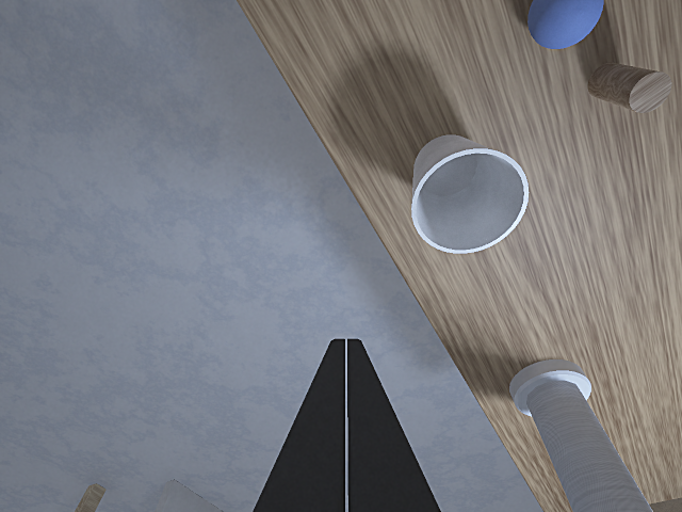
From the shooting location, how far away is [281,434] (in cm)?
174.2

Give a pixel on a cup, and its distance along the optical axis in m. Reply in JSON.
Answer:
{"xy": [466, 194], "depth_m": 0.328}

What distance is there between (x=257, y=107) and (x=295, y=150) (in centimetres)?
14.4

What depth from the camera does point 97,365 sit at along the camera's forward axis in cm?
151.2

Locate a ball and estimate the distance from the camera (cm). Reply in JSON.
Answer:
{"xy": [563, 21], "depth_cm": 23.5}

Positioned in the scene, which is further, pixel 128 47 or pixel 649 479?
pixel 128 47

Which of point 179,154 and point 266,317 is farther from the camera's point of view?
point 266,317

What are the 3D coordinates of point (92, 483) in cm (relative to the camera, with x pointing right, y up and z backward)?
(-133.6, -122.2, -203.0)

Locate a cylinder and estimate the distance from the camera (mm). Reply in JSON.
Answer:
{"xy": [630, 86], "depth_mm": 246}

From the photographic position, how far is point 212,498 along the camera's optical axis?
2.088 meters

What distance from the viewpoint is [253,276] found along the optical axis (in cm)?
125.5

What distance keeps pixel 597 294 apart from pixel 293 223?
2.829 ft

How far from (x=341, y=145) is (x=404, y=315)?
1.078m

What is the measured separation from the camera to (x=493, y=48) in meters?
0.279

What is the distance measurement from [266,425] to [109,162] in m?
1.251

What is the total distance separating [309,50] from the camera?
0.283m

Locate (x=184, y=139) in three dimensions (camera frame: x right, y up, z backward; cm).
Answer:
(-41.8, 31.2, -101.2)

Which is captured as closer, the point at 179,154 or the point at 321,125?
the point at 321,125

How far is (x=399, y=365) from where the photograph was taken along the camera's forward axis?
57.91 inches

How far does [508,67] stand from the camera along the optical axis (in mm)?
286
